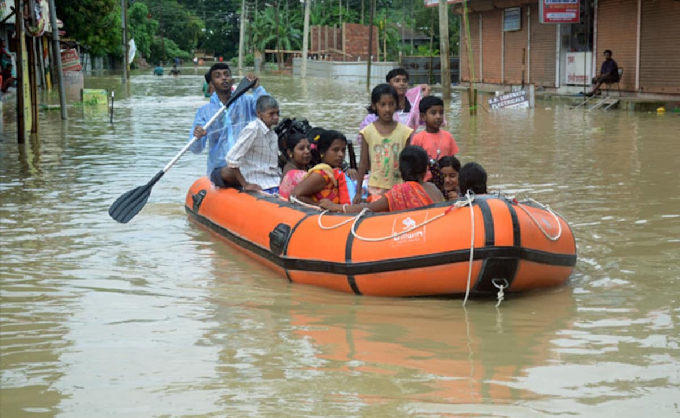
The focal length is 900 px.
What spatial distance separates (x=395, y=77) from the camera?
833 cm

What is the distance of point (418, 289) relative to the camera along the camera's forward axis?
6035mm

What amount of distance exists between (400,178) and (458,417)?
3.43m

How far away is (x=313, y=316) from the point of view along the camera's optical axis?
5.84 m

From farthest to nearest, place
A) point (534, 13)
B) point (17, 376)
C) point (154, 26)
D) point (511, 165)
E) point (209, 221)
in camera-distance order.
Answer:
point (154, 26) > point (534, 13) > point (511, 165) > point (209, 221) > point (17, 376)

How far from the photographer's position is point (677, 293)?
20.0 feet

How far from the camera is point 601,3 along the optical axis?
81.5 ft

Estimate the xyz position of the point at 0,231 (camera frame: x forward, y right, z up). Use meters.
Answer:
(8.62, -3.24, -0.21)

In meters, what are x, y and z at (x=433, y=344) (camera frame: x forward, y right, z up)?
(5.16, 0.54, -0.77)

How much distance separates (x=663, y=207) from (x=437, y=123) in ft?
10.0

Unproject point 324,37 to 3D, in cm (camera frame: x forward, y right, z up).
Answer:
(6088, -105, 1160)

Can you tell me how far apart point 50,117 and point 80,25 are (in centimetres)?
2012

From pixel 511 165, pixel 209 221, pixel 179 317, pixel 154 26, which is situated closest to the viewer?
pixel 179 317

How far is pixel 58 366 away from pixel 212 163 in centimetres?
434

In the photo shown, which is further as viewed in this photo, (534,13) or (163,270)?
(534,13)

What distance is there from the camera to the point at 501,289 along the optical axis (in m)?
5.84

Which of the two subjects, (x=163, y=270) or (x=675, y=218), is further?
(x=675, y=218)

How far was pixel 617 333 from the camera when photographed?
528 centimetres

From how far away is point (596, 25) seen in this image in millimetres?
25000

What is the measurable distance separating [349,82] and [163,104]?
18654 mm

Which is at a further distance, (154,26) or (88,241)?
(154,26)

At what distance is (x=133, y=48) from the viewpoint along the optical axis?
172 ft

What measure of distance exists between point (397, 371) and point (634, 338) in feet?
4.82
